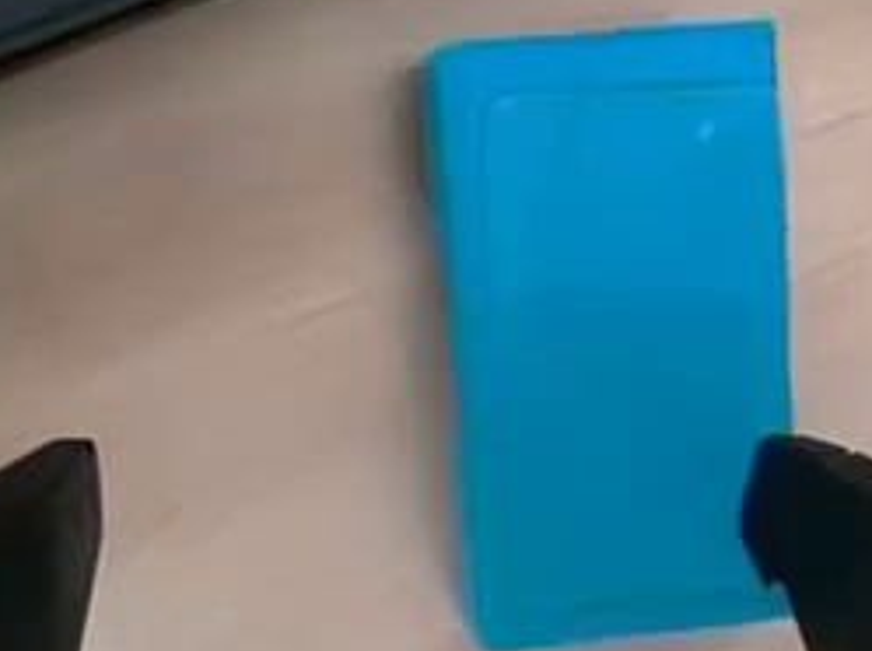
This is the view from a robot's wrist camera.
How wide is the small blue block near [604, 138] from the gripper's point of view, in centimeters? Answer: 3.6 centimeters
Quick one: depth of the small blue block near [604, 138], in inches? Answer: 4.5 inches
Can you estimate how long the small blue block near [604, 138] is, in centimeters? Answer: 6.2 centimeters
